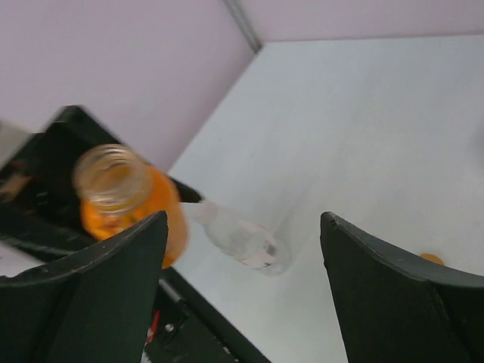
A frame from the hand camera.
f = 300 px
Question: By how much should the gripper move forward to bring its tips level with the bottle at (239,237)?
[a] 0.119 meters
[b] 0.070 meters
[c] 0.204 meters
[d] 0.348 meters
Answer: [a]

